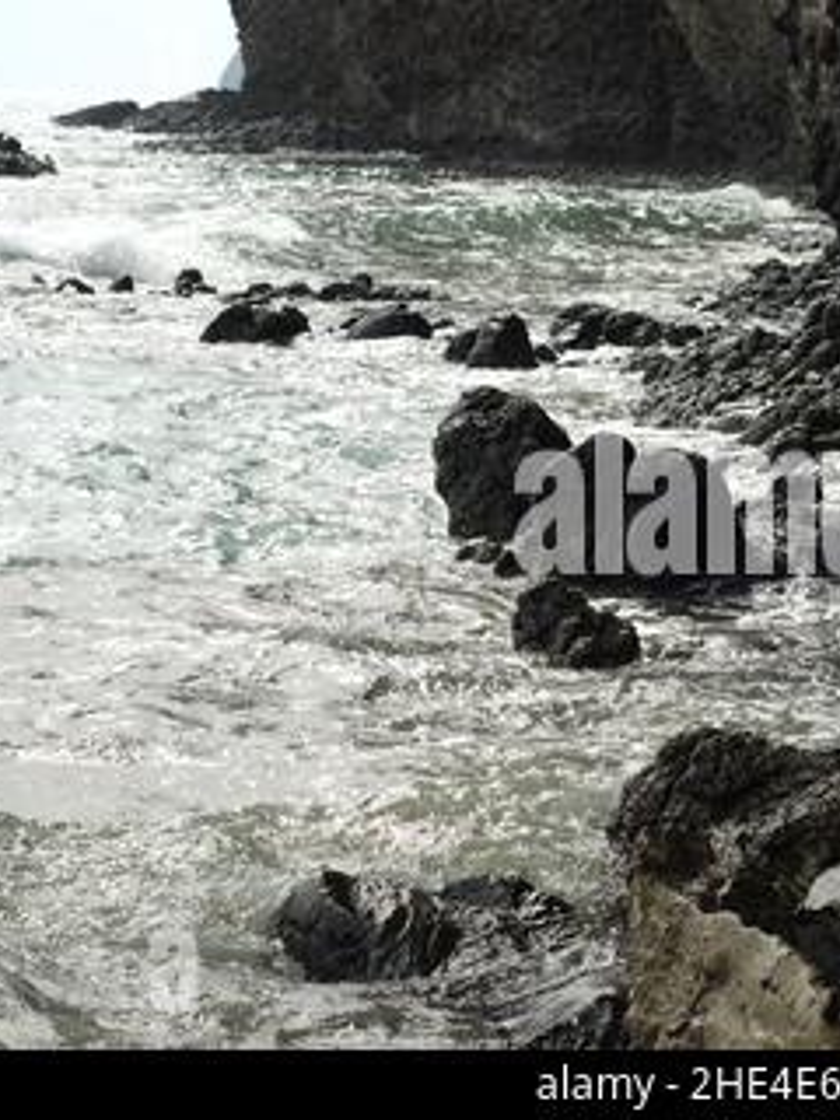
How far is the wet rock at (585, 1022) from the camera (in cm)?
661.7
